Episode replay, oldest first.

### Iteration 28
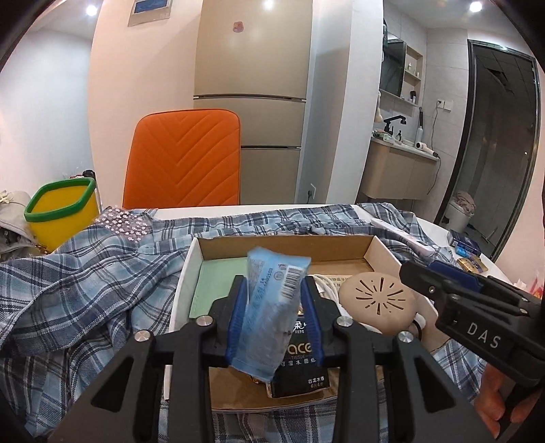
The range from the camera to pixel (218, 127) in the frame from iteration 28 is 0.469 m.
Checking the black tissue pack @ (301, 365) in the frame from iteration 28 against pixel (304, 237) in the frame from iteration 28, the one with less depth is the black tissue pack @ (301, 365) in the frame from iteration 28.

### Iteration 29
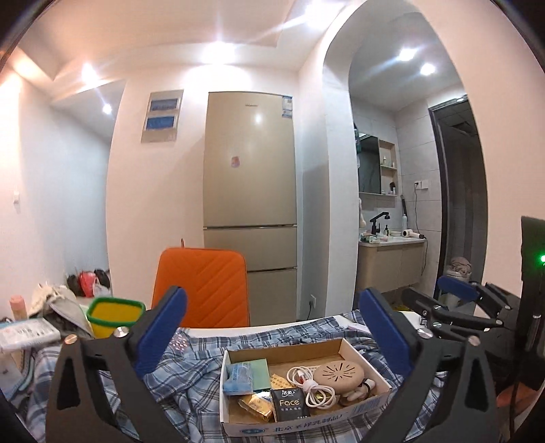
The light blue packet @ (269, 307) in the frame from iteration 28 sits 0.110 m from the camera.
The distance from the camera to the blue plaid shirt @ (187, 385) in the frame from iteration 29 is 0.245 m.
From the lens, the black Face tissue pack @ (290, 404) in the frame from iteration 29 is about 0.207 m away.
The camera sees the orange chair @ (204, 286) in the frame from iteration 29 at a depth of 0.667 m.
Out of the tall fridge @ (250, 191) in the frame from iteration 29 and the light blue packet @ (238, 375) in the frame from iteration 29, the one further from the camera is the tall fridge.
